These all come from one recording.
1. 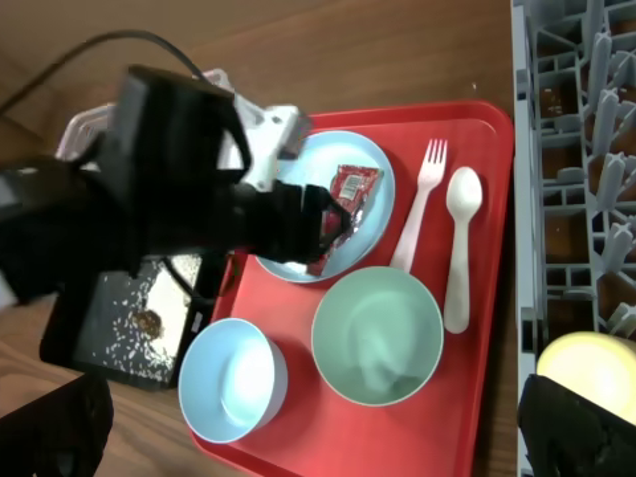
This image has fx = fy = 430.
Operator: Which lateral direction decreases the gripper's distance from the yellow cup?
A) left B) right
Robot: B
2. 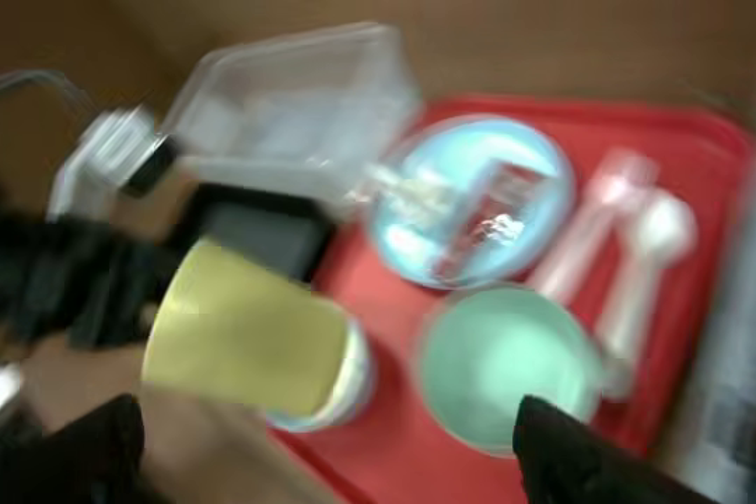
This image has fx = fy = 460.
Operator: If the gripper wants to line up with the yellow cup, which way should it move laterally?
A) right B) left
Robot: B
